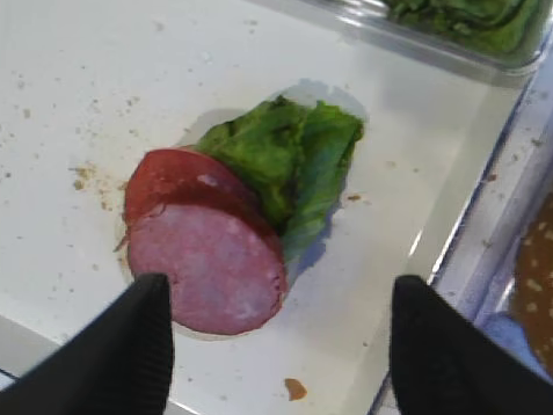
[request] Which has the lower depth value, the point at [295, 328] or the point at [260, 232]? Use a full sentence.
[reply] Checking the point at [295, 328] against the point at [260, 232], the one with less depth is the point at [260, 232].
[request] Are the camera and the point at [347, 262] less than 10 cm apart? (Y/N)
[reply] N
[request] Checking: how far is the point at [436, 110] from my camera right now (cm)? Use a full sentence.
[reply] The z-distance from the camera to the point at [436, 110] is 23 cm.
